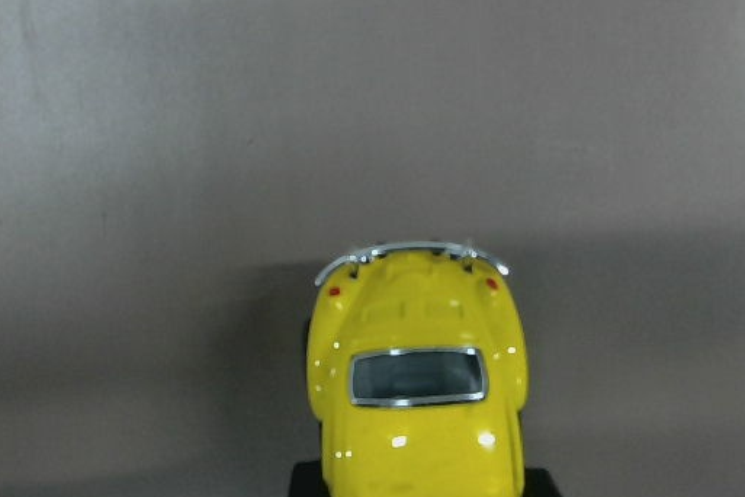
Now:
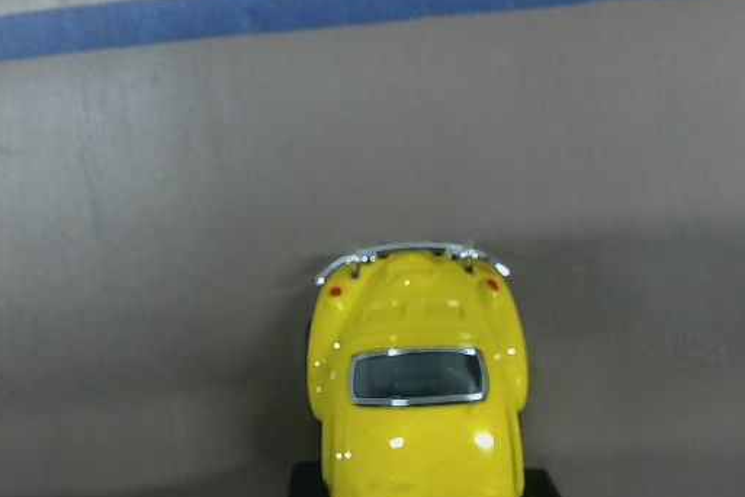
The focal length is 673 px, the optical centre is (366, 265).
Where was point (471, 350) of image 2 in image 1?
moved
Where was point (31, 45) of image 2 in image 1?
out of view
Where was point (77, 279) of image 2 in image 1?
[6, 89]
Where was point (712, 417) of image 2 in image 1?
[596, 218]
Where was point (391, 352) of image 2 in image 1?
moved
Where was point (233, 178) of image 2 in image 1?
out of view
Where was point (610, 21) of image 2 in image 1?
out of view
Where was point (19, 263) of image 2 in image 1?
out of view
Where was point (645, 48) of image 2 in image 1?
out of view
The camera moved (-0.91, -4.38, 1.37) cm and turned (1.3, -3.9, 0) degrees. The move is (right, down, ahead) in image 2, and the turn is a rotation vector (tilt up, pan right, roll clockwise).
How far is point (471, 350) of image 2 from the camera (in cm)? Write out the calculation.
In image 1: it moved, so can't triangulate
Depth ≈ 12.6 cm
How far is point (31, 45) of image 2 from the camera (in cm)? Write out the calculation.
In image 1: out of view, so can't triangulate
Depth ≈ 15.5 cm
